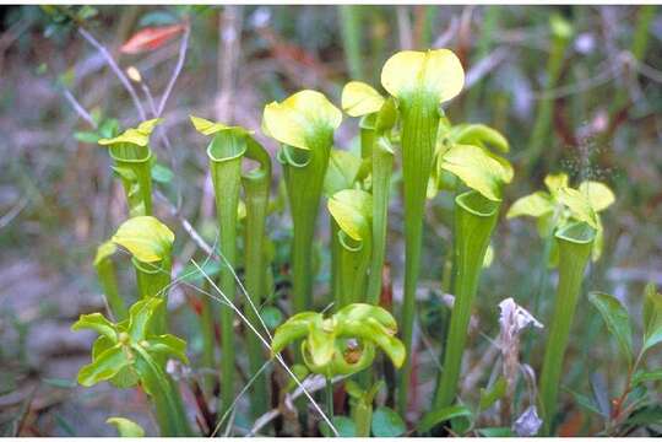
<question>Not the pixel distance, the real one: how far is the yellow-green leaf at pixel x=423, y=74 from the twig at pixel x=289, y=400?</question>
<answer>11.9 inches</answer>
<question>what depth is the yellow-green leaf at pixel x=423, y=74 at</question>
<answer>35.4 inches</answer>
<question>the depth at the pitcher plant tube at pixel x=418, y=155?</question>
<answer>36.5 inches</answer>
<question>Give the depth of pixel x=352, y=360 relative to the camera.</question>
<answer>35.5 inches</answer>
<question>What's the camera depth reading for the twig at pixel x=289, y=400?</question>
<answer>39.8 inches</answer>
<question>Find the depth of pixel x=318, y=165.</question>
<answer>37.1 inches</answer>
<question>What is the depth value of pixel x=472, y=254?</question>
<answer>37.4 inches</answer>
